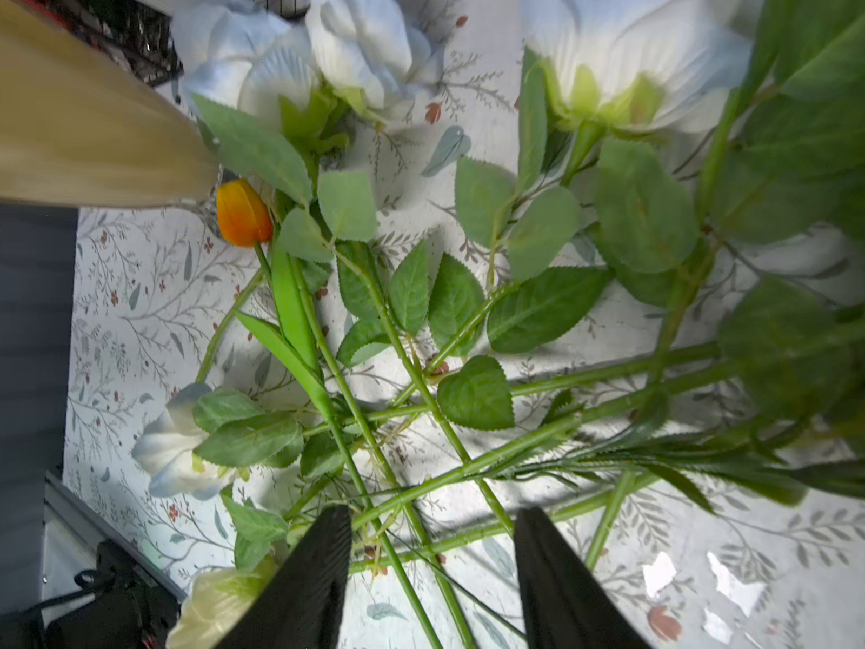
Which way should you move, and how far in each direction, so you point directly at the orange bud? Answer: left by 129 millimetres, up by 34 millimetres
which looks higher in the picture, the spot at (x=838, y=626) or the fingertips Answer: the fingertips
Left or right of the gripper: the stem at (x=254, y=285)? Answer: left
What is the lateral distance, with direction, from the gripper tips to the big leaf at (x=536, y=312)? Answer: right by 44 millimetres
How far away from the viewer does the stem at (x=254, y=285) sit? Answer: 284 millimetres
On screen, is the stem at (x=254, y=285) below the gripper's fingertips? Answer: no
